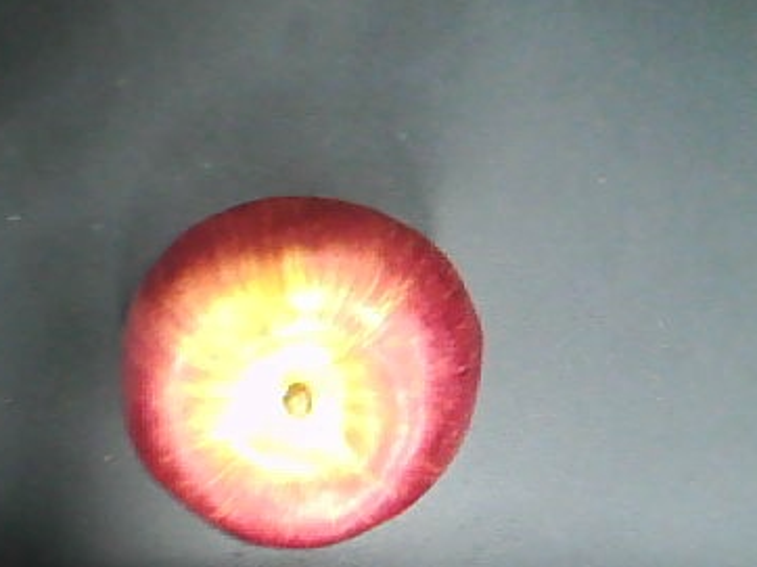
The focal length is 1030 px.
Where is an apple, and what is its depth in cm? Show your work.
Pixel: (302, 344)
Endpoints: (124, 372), (479, 372)
Apparent size = 479 - 124 = 355 px
Physical size ~ 7.4 cm
Distance = focal length * physical size / apparent size = 1030 * 7.4 / 355 = 21.5 cm
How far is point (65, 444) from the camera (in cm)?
28.1
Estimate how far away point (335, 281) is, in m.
0.20
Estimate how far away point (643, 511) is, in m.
0.29
